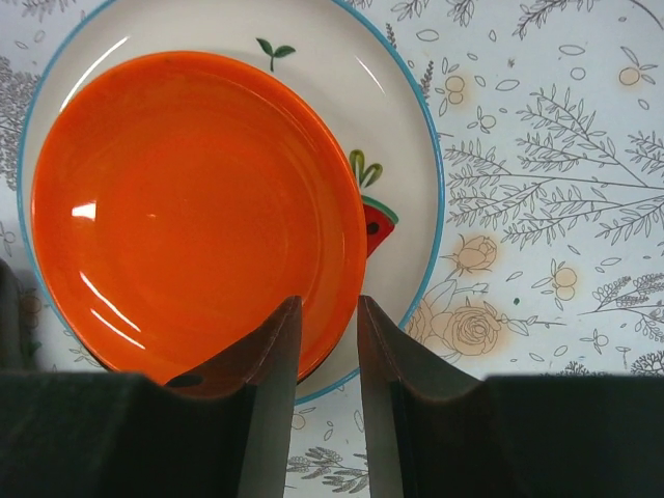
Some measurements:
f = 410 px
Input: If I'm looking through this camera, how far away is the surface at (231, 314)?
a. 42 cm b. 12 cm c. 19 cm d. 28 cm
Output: c.
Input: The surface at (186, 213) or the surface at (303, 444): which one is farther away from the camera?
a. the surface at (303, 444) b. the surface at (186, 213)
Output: a.
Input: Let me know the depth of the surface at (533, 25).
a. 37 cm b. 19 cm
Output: b.
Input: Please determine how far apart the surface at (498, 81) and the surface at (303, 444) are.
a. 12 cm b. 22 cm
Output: b.
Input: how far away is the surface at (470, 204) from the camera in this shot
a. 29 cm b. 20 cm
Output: b.
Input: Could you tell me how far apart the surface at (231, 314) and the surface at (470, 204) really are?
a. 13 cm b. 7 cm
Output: a.
